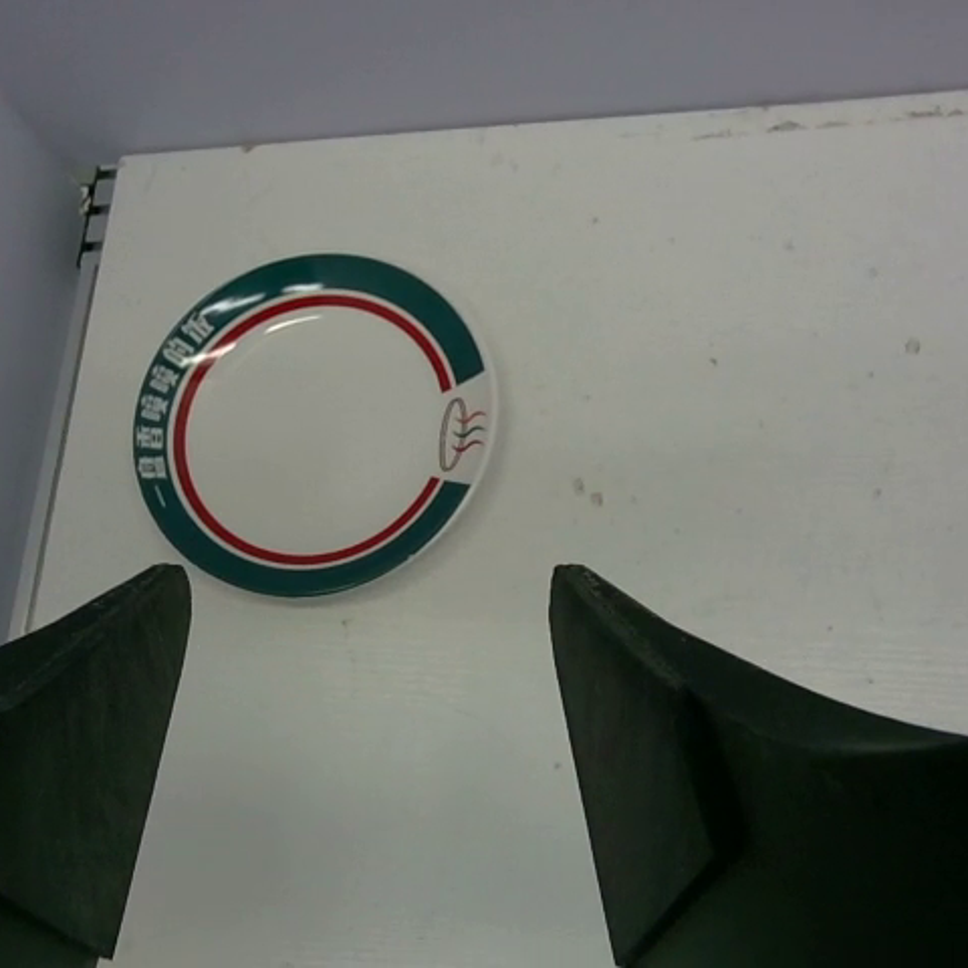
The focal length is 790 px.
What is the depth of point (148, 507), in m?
0.423
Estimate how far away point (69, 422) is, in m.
0.467
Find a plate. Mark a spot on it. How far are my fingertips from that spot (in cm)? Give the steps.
Where the fingertips would meet: pixel (365, 581), depth ≈ 14.9 cm
Plate: pixel (313, 434), depth ≈ 42.5 cm
Ahead = object depth - fingertip depth = 42.5 - 14.9 = 27.6 cm
Right of the fingertips ≈ -3.9 cm
Down from the fingertips ≈ -4.9 cm
Distance = √(ahead² + right² + down²) = √(27.6² + (-3.9)² + (-4.9)²) = 28.3 cm
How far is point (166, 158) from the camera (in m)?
0.517
